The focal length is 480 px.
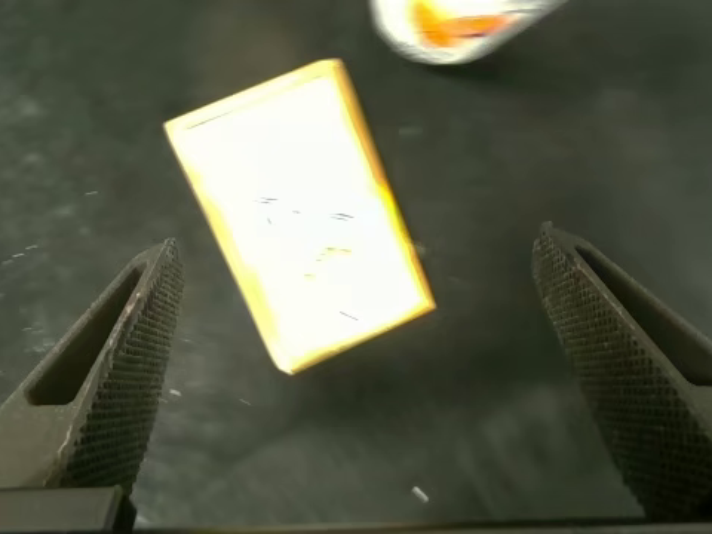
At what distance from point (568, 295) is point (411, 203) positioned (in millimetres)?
98

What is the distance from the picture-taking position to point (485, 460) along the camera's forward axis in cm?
21.6

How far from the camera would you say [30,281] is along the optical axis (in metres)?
0.163

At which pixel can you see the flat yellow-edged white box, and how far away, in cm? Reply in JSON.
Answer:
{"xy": [297, 215], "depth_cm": 16.8}

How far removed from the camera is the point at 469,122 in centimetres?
20.0

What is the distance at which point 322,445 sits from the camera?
0.642 feet

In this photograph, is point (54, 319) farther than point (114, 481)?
Yes

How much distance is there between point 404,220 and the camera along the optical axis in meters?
0.197

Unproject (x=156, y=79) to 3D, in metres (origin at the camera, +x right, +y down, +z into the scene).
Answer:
(-0.072, -0.068, 0.168)

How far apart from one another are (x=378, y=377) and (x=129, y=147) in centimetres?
13.2

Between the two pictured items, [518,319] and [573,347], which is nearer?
[573,347]

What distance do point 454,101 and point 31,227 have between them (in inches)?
6.62

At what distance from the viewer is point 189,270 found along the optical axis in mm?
177

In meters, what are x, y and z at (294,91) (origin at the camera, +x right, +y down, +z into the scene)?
(-0.022, -0.061, 0.165)

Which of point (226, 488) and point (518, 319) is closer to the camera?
point (226, 488)

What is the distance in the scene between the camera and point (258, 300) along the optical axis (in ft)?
0.548

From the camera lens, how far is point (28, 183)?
0.160m

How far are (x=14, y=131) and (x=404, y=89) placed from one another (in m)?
0.144
